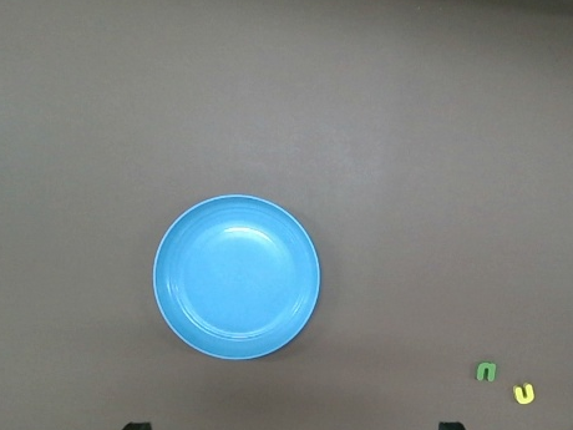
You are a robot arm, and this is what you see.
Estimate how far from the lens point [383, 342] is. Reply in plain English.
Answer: From the lens, point [383, 342] is about 59.7 cm away.
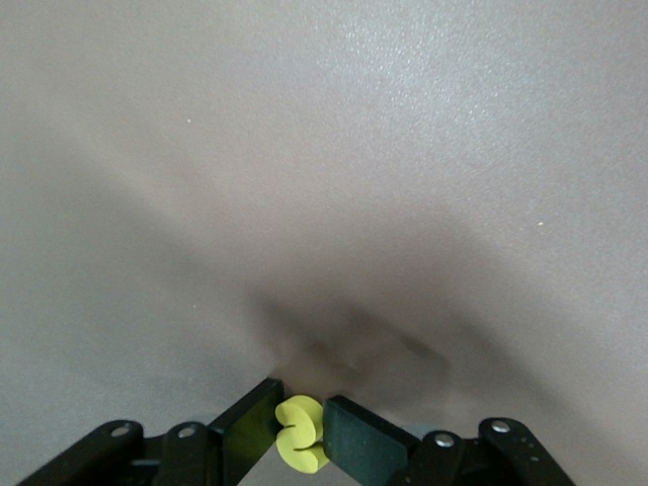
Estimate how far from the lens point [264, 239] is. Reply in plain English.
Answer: From the lens, point [264, 239] is about 13.9 cm away.
